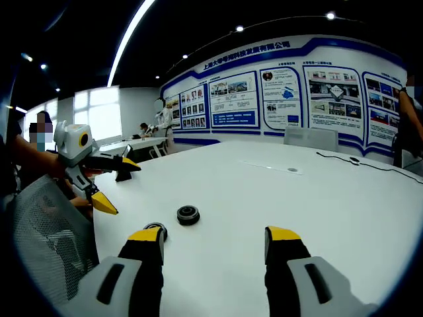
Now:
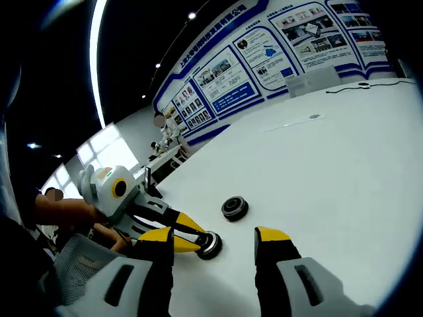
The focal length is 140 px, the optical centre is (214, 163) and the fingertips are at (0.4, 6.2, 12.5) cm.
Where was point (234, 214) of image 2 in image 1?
[186, 219]
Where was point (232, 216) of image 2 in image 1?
[183, 220]
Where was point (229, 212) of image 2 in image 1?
[182, 216]
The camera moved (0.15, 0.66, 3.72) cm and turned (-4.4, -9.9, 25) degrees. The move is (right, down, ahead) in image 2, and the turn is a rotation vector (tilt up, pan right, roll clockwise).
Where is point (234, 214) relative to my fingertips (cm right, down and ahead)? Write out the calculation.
Same point in image 1: (186, 219)
Lens distortion: small
With the camera's turn undone = (186, 219) rotated by (4.4, 9.9, -25) degrees = (233, 208)
Shift in y = 208 − 214 = -6 px, too small to triangulate
Estimated depth ≈ 20.2 cm
Right of the camera ≈ 3.2 cm
Down from the camera ≈ 7.8 cm
From the fingertips = (right, down, depth) − fingertips = (3.2, 7.8, 20.2) − (0.4, 6.2, 12.5) = (2.8, 1.6, 7.7) cm
Between the fingers? no
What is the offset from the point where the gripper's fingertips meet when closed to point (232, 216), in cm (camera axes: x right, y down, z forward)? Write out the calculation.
Same point in image 1: (183, 220)
Lens distortion: small
With the camera's turn undone = (183, 220) rotated by (4.4, 9.9, -25) degrees = (231, 210)
Shift in y = 210 − 216 = -6 px, too small to triangulate
Estimated depth ≈ 20.4 cm
Right of the camera ≈ 2.8 cm
Down from the camera ≈ 8.2 cm
From the fingertips = (right, down, depth) − fingertips = (2.8, 8.2, 20.4) − (0.4, 6.2, 12.5) = (2.4, 2.0, 7.9) cm
Between the fingers? no
